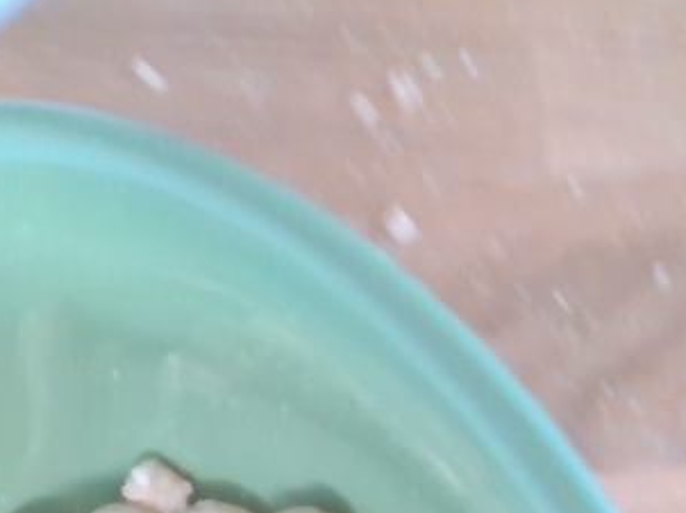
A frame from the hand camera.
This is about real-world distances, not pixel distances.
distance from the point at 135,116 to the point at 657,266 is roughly 9.0 cm
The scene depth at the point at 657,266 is 22.6 cm.
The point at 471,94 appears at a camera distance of 22.8 cm.
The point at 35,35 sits 23.0 cm from the camera.
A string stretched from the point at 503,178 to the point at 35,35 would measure 8.2 cm.
